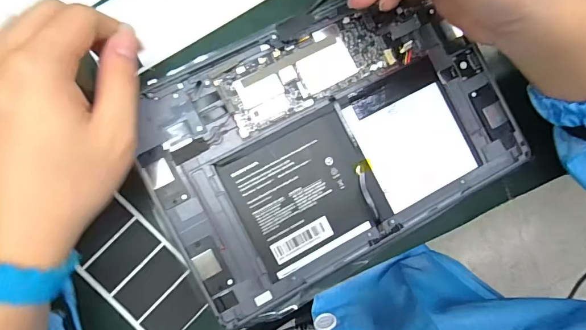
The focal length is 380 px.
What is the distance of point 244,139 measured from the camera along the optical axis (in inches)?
10.23

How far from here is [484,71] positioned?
290 mm

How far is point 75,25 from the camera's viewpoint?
17.2 cm

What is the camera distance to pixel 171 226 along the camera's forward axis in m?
0.248

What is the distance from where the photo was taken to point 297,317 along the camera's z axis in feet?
1.272

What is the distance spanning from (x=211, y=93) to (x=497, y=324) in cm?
23.7

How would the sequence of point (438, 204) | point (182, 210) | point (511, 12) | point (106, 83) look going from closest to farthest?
point (106, 83)
point (511, 12)
point (182, 210)
point (438, 204)

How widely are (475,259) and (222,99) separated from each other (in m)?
1.069

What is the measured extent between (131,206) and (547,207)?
44.88 inches

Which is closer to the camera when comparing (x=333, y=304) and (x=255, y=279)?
(x=255, y=279)

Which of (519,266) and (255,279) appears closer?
(255,279)

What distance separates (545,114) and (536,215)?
971 millimetres

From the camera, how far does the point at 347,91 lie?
0.894 feet

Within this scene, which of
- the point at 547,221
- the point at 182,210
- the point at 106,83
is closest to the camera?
the point at 106,83

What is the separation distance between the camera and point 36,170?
16.6cm

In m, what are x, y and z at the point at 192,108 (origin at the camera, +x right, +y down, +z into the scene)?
(-0.068, -0.038, 0.254)

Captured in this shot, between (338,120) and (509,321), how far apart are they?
16.9 centimetres

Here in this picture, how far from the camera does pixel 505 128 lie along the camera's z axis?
11.49 inches

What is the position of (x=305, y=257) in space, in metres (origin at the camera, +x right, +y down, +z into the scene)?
(0.008, 0.064, 0.263)

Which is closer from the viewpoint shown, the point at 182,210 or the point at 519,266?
the point at 182,210

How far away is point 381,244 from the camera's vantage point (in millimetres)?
271

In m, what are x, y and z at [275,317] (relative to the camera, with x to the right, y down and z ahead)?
(-0.012, 0.102, 0.254)

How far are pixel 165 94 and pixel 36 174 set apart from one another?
103 mm
